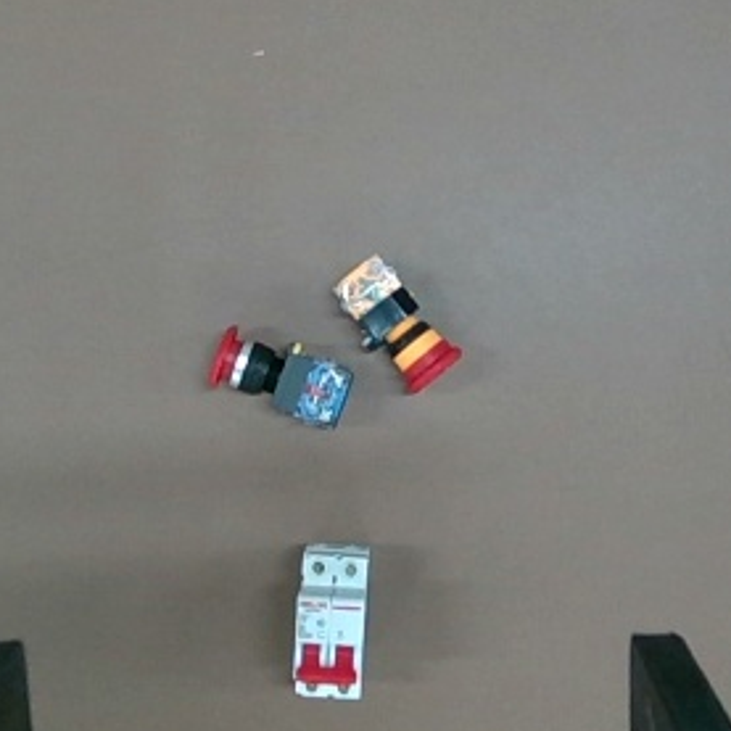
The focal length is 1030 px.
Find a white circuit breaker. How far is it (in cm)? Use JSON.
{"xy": [328, 661], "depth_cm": 52.7}
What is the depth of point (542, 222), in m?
0.60
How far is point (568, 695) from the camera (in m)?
0.59
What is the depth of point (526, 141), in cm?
60.5
